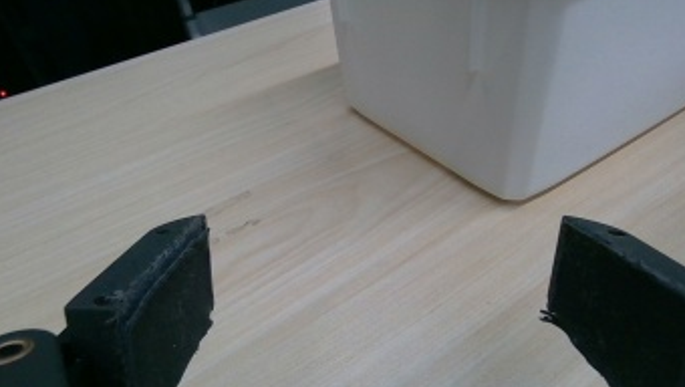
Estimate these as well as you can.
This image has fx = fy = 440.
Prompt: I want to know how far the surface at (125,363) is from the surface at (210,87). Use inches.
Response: 13.9

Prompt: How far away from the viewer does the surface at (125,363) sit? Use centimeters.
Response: 6.7

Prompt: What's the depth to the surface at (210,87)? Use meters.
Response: 0.388

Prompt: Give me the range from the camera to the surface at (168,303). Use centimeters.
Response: 8.0

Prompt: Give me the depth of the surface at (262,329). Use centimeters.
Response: 19.2

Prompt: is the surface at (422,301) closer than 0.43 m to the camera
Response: Yes

